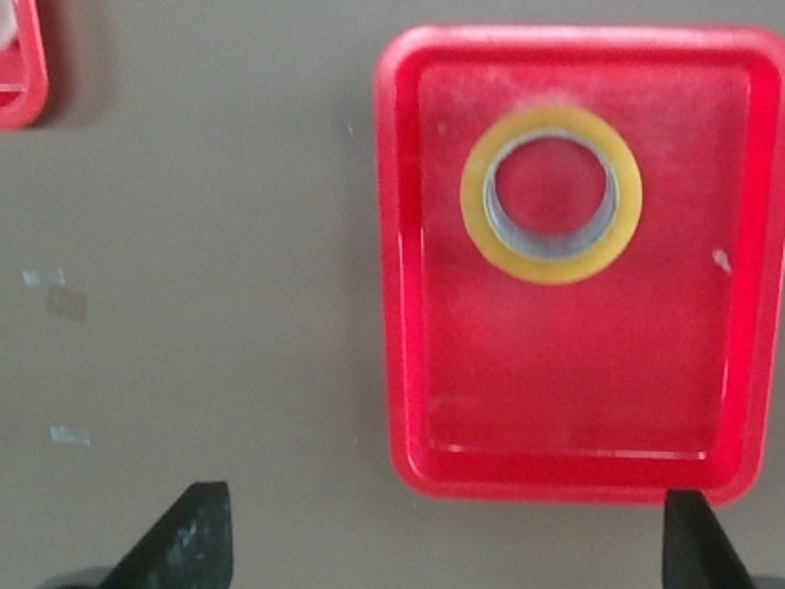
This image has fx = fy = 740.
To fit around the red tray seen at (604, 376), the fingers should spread 0.263 m.
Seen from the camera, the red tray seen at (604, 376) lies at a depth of 0.538 m.
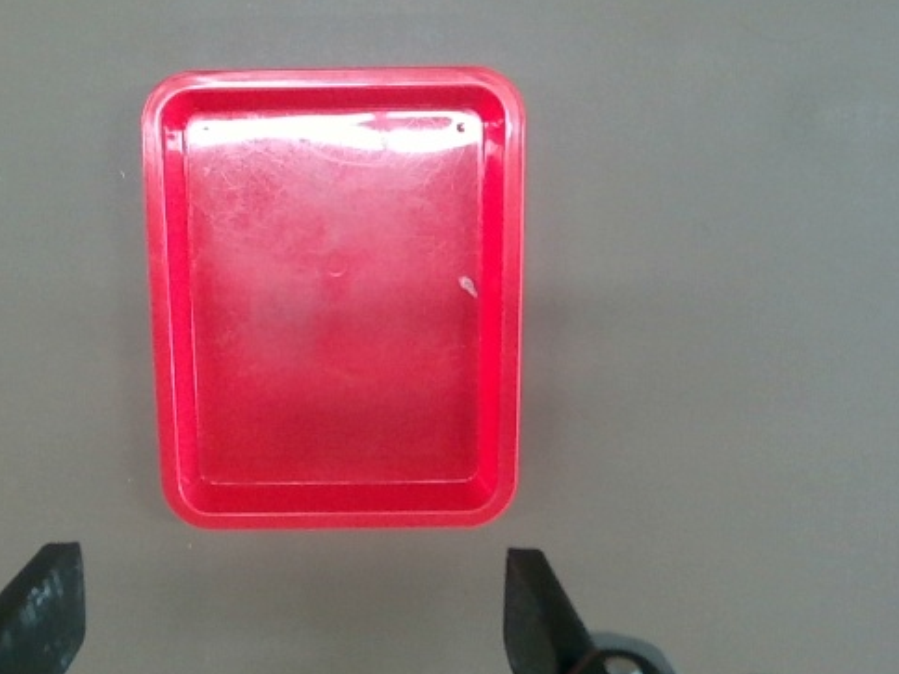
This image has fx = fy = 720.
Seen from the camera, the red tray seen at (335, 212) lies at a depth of 0.531 m.
